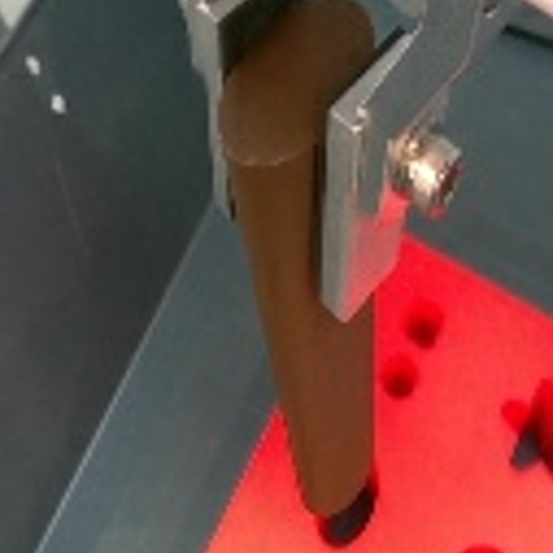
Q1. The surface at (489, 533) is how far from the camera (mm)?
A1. 300 millimeters

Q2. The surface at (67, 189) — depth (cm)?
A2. 36.2 centimeters

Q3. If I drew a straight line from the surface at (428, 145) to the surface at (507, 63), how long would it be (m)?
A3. 0.374 meters

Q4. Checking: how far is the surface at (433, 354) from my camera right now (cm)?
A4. 33.6 centimeters

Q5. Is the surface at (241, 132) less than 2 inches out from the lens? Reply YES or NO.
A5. NO

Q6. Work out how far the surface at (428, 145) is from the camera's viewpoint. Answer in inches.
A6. 4.5 inches

